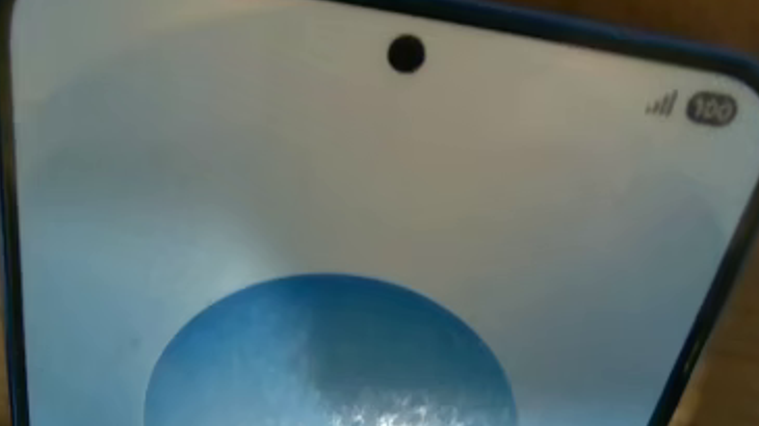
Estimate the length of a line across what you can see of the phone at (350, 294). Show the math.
Real size ~ 7.7 cm
Endpoints: (5, 294), (726, 294)
Apparent size = 726 - 5 = 721 px
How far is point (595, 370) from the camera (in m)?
0.074
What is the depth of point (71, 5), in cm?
6.1
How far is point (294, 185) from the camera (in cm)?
6.5
